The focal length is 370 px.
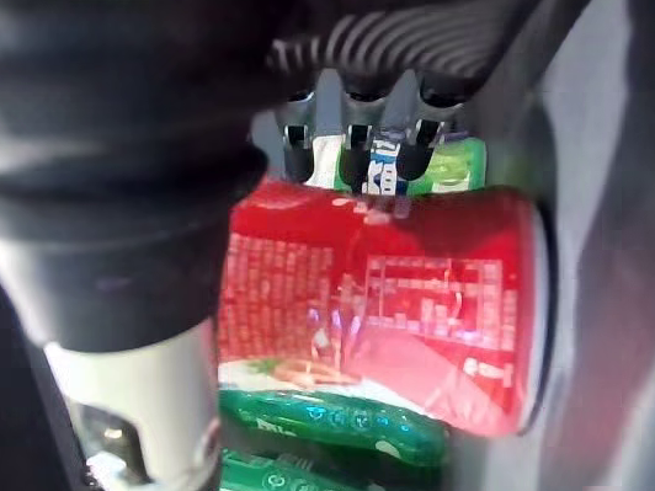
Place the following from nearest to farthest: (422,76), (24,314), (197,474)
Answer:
(24,314) → (197,474) → (422,76)

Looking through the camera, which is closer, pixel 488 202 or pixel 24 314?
pixel 24 314

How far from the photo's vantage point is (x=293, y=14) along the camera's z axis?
57 millimetres

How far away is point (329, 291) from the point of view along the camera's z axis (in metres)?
0.103

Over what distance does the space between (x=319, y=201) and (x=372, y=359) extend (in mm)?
47

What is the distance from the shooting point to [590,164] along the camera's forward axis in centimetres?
7.5

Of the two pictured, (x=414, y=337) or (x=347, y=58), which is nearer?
(x=347, y=58)

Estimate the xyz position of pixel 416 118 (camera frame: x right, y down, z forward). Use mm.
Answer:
(30, -43, 128)

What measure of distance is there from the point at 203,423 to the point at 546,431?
0.268ft

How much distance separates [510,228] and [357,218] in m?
0.038

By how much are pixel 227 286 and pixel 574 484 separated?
0.093 metres

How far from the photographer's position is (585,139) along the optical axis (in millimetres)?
77

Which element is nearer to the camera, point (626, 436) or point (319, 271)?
point (626, 436)

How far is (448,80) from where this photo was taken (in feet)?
0.323

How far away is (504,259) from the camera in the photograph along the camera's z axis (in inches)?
3.68

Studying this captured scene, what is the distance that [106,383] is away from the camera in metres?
0.064

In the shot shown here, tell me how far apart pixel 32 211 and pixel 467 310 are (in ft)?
0.294

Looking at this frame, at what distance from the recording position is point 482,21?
0.223 feet

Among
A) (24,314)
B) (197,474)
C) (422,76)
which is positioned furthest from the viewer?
(422,76)

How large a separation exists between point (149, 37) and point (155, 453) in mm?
74

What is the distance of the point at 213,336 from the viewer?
2.94 inches

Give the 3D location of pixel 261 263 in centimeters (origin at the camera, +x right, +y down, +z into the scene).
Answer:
(-1.9, 0.5, 10.6)

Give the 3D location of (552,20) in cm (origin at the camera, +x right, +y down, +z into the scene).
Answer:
(5.2, -5.2, 9.0)
